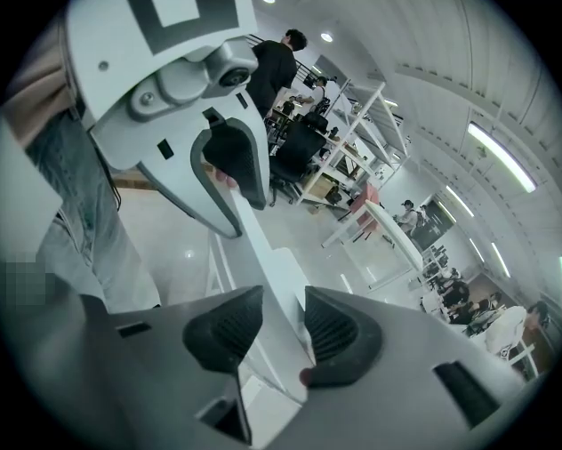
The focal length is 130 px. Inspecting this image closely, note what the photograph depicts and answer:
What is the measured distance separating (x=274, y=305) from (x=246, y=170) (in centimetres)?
12.9

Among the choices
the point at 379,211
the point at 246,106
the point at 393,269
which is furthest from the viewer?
the point at 393,269

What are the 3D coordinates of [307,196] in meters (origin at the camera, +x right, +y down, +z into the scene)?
(0.409, -0.451, 2.033)

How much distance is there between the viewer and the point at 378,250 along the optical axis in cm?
258.2

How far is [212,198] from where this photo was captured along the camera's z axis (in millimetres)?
92

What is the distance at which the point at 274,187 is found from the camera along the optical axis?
6.008 ft

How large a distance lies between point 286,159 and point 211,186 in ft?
6.211

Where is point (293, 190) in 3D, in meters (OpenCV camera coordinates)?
(0.201, -0.573, 2.186)

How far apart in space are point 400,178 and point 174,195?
297.36 inches

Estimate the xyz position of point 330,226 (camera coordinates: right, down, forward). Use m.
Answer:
(0.827, 0.025, 2.164)

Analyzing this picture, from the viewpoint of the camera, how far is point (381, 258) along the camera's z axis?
239.8 centimetres

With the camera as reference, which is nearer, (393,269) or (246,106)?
(246,106)

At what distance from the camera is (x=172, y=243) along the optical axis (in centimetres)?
85.9

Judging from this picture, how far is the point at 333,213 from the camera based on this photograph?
8.446 ft

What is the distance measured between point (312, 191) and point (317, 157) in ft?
1.734

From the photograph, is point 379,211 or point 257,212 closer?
point 379,211

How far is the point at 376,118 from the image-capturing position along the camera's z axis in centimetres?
164.1

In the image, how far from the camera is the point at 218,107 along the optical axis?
0.073m

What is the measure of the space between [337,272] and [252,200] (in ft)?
5.337

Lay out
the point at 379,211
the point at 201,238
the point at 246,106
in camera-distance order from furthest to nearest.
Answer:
the point at 379,211
the point at 201,238
the point at 246,106

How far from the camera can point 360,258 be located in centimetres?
196.8

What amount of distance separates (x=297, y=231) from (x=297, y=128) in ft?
4.507

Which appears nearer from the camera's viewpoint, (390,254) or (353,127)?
(353,127)
